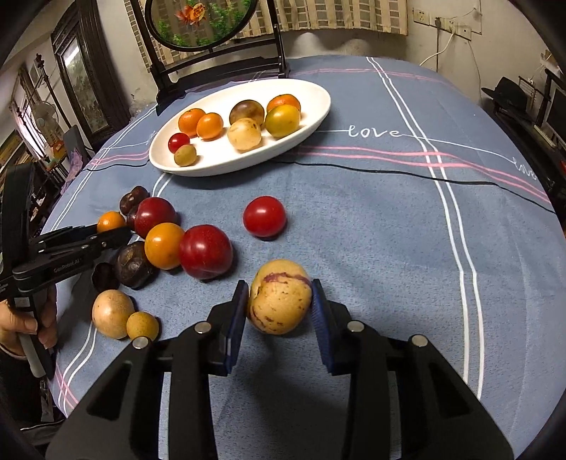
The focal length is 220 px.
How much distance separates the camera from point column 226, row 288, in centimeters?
15 centimeters.

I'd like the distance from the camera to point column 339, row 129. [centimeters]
24 centimeters.

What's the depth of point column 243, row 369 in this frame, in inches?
4 inches.

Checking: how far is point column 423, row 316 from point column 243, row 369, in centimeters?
12 centimeters.

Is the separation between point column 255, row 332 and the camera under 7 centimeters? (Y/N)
N.

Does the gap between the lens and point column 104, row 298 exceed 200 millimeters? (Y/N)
N.

